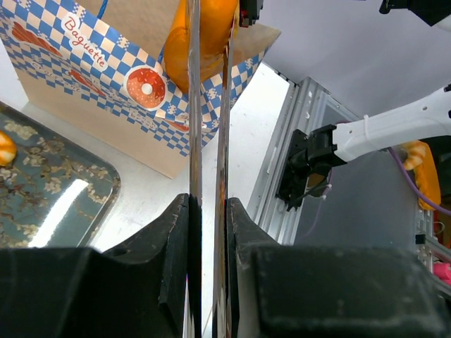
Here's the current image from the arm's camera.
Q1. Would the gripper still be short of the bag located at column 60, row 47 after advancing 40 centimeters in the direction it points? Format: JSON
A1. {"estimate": false}

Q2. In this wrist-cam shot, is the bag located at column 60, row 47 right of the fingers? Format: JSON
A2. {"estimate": false}

